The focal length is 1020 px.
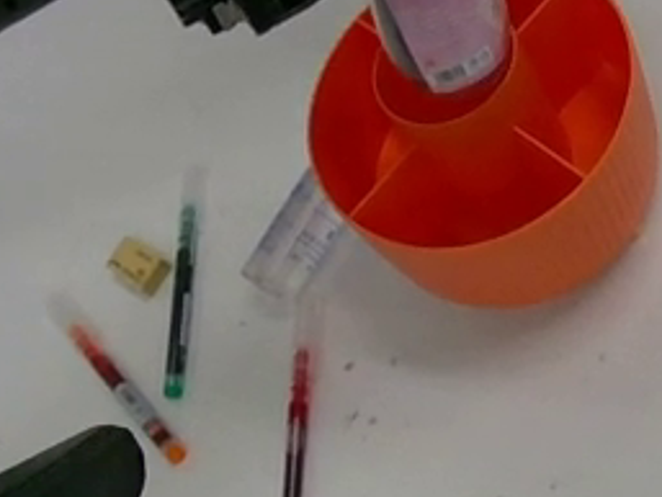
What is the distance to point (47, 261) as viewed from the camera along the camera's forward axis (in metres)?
0.634

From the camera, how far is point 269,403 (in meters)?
0.526

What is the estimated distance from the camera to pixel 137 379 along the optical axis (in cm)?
56.8

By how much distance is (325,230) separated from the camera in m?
0.551

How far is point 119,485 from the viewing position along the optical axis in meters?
0.144

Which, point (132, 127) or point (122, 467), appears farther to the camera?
point (132, 127)

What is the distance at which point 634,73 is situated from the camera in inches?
15.78

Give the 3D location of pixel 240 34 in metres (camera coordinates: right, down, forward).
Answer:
(-0.053, -0.129, 0.639)

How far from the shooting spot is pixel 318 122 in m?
0.471

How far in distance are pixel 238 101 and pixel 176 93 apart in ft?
0.155

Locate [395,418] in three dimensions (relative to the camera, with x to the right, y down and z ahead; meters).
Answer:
(0.031, 0.083, 0.491)

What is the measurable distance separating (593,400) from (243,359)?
189 millimetres

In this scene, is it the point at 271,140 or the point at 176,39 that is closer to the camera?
the point at 271,140

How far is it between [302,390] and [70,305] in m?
0.169

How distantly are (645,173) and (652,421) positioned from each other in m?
0.109

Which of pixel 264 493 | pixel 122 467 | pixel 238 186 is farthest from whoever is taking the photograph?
pixel 238 186

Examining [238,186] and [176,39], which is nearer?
[238,186]

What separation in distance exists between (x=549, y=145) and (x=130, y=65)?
12.76 inches

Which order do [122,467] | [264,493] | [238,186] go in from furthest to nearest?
1. [238,186]
2. [264,493]
3. [122,467]

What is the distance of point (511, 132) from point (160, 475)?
263mm

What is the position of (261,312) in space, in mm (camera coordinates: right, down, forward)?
(-36, 35, 551)

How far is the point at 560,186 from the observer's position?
415 mm

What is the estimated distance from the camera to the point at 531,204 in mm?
450
